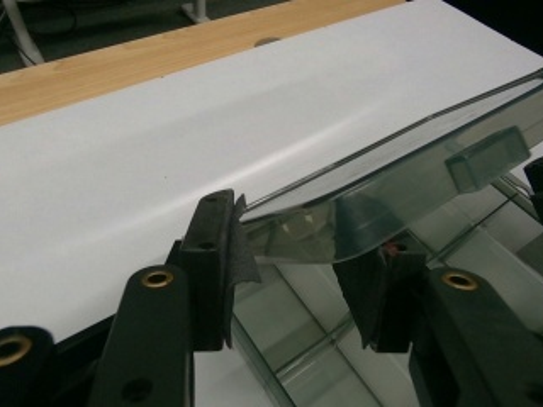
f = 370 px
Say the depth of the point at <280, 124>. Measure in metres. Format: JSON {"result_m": 0.312}
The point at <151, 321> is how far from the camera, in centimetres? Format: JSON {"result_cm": 6.0}
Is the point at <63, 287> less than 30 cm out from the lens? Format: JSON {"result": true}
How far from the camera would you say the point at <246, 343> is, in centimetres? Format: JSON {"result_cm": 16.5}
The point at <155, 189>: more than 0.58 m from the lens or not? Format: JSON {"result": false}
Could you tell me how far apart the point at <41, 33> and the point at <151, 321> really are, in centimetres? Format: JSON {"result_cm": 181.9}
